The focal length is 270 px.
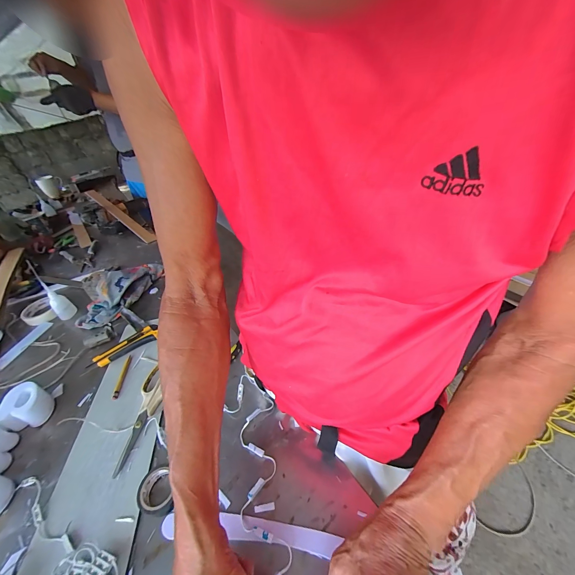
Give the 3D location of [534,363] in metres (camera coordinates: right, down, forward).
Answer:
(0.233, 0.071, 0.257)

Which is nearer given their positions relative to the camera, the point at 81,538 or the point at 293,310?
the point at 293,310

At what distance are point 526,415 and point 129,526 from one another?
47.2cm

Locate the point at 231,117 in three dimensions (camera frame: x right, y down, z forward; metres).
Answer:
(-0.037, -0.111, 0.179)

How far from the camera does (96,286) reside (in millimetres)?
721

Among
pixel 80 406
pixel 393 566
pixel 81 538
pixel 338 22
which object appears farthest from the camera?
pixel 80 406

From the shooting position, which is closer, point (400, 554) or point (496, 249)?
point (496, 249)

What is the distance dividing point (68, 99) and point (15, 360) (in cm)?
118.9

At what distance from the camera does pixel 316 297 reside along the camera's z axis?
25.9 centimetres

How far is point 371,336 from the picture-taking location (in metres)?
0.251

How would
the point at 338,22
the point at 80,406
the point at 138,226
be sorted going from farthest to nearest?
1. the point at 138,226
2. the point at 80,406
3. the point at 338,22

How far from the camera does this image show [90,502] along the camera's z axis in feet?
1.239

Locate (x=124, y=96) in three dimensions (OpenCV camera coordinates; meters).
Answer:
(-0.131, -0.153, 0.219)

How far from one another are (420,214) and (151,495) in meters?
0.473

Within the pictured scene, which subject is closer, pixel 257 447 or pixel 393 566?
pixel 393 566

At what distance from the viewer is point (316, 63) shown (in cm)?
13.9

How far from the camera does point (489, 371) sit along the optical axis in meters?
0.282

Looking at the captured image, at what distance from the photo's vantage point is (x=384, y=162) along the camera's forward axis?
0.510ft

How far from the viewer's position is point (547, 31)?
11.1cm

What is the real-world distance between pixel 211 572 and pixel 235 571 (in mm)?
25

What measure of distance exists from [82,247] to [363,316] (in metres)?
1.182

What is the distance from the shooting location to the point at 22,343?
2.130ft

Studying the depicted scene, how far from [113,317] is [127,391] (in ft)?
0.801
